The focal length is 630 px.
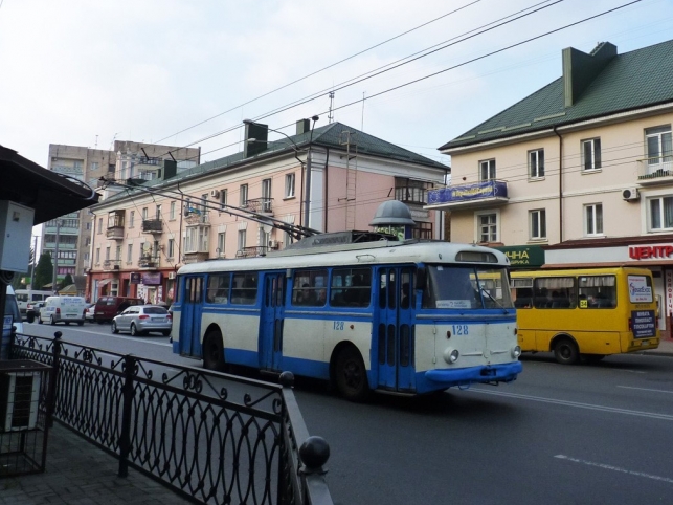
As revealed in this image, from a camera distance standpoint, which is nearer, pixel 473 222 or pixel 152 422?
pixel 152 422

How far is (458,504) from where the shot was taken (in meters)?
5.63

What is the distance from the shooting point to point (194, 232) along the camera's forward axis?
4793cm

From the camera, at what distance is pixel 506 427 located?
29.1 feet

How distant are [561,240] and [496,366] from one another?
20452 millimetres

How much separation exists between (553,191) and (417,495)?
26.0 meters

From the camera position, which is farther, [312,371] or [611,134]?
[611,134]

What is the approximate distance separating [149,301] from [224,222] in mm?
13101

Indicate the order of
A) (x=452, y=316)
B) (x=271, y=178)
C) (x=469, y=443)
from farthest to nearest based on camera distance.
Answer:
(x=271, y=178)
(x=452, y=316)
(x=469, y=443)

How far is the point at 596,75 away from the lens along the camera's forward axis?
3191 centimetres

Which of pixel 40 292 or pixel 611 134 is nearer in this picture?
pixel 611 134

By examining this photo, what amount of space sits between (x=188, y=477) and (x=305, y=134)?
37064 mm

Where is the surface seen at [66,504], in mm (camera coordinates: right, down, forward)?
(-2157, 2010, 5066)

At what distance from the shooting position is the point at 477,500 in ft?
18.8

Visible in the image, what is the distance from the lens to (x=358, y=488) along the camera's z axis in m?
6.13

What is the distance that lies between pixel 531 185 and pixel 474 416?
22.8 meters

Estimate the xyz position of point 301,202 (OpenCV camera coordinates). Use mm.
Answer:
(-2027, -2917, 37215)

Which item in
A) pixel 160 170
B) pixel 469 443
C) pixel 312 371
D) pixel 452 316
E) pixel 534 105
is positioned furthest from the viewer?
pixel 160 170

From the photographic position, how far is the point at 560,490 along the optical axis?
236 inches

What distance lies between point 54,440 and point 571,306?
15.3 metres

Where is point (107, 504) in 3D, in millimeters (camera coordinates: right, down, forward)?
(-1840, 2021, 5094)

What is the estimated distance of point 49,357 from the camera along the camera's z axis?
7998 millimetres

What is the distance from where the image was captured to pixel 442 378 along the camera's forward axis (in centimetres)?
947
